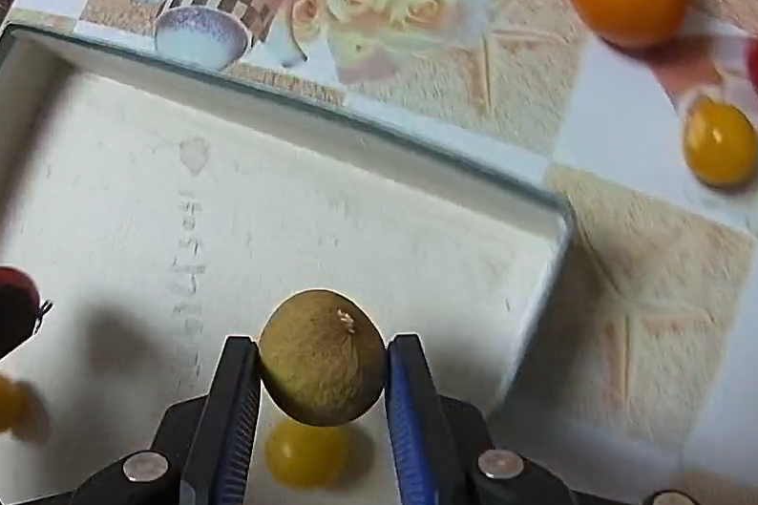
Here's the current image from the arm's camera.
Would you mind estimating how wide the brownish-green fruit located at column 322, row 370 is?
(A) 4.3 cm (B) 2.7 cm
(B)
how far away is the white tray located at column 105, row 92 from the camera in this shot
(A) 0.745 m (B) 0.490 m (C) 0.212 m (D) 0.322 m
(C)
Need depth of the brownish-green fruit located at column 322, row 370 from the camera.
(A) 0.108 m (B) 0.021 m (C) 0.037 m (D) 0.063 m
(A)
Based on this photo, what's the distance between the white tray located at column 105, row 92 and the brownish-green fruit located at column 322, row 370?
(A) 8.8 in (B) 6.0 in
(B)
